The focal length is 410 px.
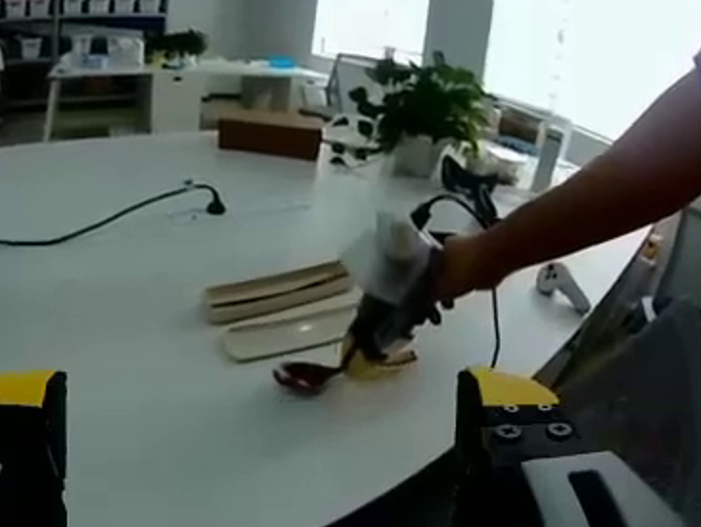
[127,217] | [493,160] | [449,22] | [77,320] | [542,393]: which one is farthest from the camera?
[449,22]

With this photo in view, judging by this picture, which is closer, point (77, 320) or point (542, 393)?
point (542, 393)

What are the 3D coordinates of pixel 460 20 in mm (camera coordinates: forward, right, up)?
(2749, 971, 1874)

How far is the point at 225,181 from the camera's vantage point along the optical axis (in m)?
0.895

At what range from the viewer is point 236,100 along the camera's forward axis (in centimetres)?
481.7

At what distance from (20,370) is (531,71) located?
309.2 centimetres

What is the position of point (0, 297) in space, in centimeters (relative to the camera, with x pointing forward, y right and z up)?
(40.6, -47.1, -7.4)

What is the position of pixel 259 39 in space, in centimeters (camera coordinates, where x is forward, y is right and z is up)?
(541.0, -132.4, 341.5)

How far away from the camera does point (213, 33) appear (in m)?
5.123

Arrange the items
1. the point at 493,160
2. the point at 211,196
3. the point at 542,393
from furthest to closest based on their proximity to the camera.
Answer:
the point at 493,160 > the point at 211,196 > the point at 542,393

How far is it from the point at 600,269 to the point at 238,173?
0.923 meters

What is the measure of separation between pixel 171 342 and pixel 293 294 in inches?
7.04

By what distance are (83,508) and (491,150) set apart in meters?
1.364

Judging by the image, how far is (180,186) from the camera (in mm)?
825

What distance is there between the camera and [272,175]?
98.7cm

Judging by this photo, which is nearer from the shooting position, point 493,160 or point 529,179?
point 493,160

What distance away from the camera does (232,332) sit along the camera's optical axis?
0.488 metres

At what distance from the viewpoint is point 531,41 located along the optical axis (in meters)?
2.391

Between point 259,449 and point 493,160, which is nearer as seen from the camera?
point 259,449

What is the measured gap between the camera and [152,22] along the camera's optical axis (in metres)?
4.393

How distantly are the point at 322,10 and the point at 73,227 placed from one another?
185.31 inches

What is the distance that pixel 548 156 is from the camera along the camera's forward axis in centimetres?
122.4

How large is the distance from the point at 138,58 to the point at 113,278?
3.119 metres
